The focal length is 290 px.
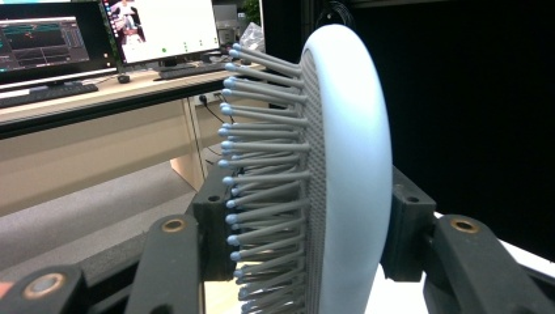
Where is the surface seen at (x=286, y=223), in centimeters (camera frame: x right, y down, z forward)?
(0.2, 1.9, 8.3)

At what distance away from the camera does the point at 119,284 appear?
0.066m

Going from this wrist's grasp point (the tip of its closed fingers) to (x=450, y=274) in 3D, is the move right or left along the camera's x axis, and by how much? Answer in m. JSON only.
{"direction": "right", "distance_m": 0.029}

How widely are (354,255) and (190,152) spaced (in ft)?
5.533

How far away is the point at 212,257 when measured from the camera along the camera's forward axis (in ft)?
0.272

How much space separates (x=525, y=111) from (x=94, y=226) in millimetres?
1984

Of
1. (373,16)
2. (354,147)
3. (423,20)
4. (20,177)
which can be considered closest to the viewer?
(354,147)

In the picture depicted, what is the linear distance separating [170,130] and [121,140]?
25.1 cm

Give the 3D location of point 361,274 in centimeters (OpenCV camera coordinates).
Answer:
(2.1, 2.9, 7.2)

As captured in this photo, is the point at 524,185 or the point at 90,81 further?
the point at 90,81

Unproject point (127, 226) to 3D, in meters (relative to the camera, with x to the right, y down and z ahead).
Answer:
(-0.845, 0.392, 1.593)

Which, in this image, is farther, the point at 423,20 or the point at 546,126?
the point at 423,20

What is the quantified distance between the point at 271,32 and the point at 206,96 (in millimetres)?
545

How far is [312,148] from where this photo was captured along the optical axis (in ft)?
0.262

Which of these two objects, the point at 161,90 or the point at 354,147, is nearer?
the point at 354,147

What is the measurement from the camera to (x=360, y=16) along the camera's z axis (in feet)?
3.539

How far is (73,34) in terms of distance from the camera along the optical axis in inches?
55.86

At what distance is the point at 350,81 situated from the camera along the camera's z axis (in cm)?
6.8

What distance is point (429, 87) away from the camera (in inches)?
37.17

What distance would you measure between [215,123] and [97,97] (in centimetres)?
73.5

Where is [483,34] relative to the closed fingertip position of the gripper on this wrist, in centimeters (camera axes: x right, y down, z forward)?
(57.1, -35.4, 68.0)

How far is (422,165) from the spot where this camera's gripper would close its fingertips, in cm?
107.5

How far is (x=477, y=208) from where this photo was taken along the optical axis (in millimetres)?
935

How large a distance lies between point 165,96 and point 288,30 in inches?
24.08

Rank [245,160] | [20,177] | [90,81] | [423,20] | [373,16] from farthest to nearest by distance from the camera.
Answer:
[90,81]
[20,177]
[373,16]
[423,20]
[245,160]

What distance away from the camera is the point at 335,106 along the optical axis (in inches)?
2.65

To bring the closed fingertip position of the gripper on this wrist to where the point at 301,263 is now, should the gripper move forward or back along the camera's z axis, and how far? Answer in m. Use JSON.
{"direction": "back", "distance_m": 0.030}
